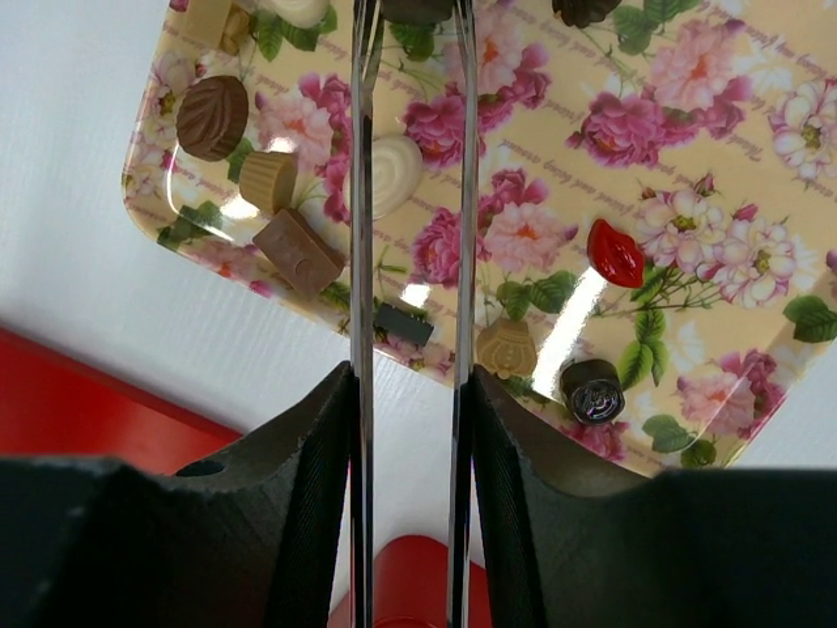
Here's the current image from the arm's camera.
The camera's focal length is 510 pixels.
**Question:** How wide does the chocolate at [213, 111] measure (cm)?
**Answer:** 2.7 cm.

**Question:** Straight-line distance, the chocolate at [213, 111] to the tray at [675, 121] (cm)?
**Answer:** 18.4 cm.

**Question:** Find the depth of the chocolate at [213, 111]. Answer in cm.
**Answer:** 20.5 cm.

